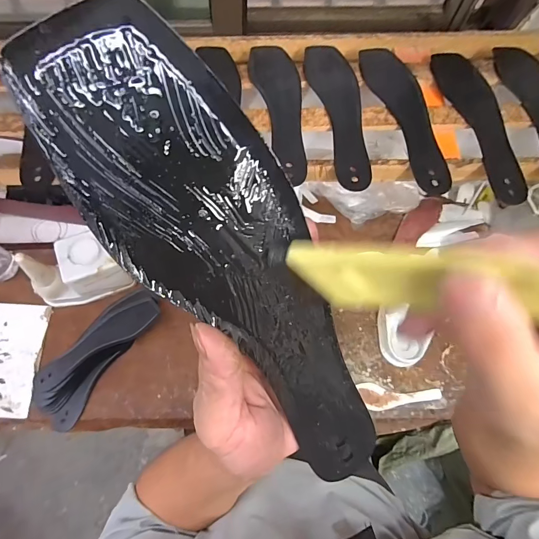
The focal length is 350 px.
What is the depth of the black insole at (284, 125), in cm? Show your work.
Endpoints: (260, 46), (303, 182)
Actual size ≈ 21.5 cm
Size in pixels = √((303 − 260)² + (182 − 46)²) = 143 px
Distance from the camera = focal length × actual size / size in pixels = 350 × 21.5 / 143 = 52.6 cm
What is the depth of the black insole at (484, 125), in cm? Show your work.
Endpoints: (444, 53), (522, 202)
Actual size ≈ 25.1 cm
Size in pixels = √((522 − 444)² + (202 − 53)²) = 168 px
Distance from the camera = focal length × actual size / size in pixels = 350 × 25.1 / 168 = 52.3 cm
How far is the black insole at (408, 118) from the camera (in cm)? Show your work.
Endpoints: (373, 49), (448, 191)
Actual size ≈ 23.9 cm
Size in pixels = √((448 − 373)² + (191 − 49)²) = 161 px
Distance from the camera = focal length × actual size / size in pixels = 350 × 23.9 / 161 = 52.0 cm
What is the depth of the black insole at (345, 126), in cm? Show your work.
Endpoints: (319, 45), (364, 190)
Actual size ≈ 22.6 cm
Size in pixels = √((364 − 319)² + (190 − 45)²) = 152 px
Distance from the camera = focal length × actual size / size in pixels = 350 × 22.6 / 152 = 52.0 cm
